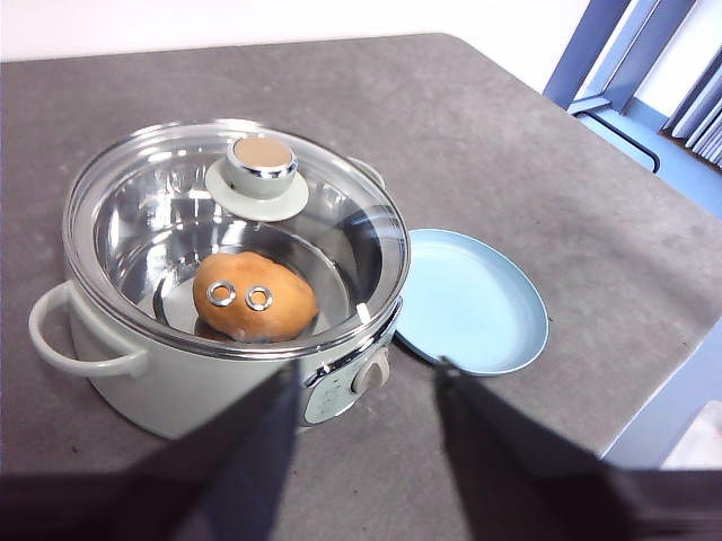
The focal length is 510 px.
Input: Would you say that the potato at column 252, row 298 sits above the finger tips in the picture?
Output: yes
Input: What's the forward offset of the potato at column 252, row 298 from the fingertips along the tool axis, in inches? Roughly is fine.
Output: 7
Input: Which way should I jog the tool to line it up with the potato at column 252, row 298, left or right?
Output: left
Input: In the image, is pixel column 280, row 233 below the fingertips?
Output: no
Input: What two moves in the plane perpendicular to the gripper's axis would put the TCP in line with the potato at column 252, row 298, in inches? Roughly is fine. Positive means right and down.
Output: [-3, 2]
